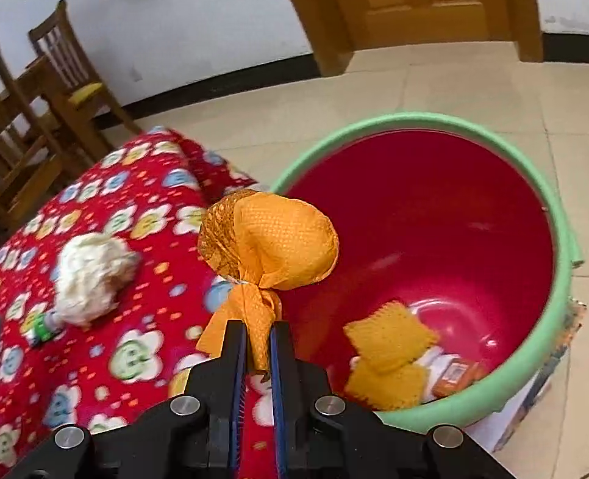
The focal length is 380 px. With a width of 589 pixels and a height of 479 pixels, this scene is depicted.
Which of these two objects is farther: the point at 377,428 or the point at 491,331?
the point at 491,331

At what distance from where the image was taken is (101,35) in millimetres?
1740

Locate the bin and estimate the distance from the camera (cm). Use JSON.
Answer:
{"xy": [556, 305], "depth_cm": 16.1}

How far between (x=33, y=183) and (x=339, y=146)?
125.2 centimetres

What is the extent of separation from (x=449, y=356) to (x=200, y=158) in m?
0.412

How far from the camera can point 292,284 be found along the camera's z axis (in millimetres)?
122

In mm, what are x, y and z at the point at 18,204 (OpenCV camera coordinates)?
(-955, -120, 1055)

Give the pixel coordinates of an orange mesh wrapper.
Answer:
[270, 244]

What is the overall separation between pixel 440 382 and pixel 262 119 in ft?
4.603

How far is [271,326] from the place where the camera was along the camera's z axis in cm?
11.3

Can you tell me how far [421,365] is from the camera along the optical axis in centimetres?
37.3

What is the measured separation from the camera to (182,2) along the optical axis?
1475 mm

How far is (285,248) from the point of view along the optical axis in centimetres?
11.9

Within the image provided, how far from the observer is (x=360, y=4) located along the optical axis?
1.451 meters

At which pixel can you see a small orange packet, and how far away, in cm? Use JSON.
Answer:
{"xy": [456, 375], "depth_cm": 33.7}

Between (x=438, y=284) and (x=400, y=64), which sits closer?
(x=438, y=284)

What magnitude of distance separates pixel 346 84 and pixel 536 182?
1414 mm

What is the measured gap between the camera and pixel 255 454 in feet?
0.470

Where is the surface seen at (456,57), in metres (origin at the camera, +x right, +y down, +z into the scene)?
(0.687, -0.745, 1.333)

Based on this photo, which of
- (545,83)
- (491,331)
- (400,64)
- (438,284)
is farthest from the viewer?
(400,64)
